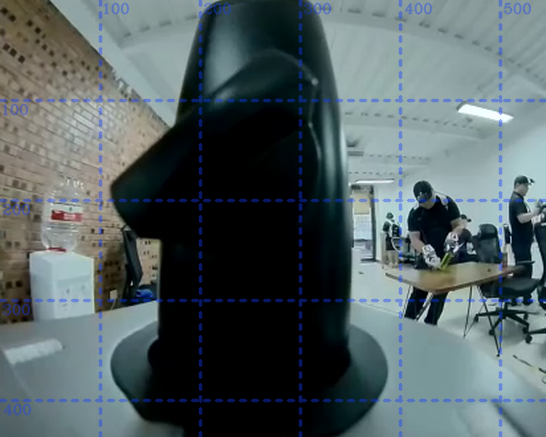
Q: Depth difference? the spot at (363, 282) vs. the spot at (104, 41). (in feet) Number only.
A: 8.7
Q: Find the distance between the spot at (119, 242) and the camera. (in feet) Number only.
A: 5.0
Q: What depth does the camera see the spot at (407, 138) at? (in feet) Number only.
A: 10.6
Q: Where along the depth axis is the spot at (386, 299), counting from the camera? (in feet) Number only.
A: 8.1
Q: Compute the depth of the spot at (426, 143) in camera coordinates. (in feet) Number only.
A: 11.1
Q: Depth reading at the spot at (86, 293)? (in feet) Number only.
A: 2.8
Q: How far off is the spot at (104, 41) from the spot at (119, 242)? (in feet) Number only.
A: 5.8
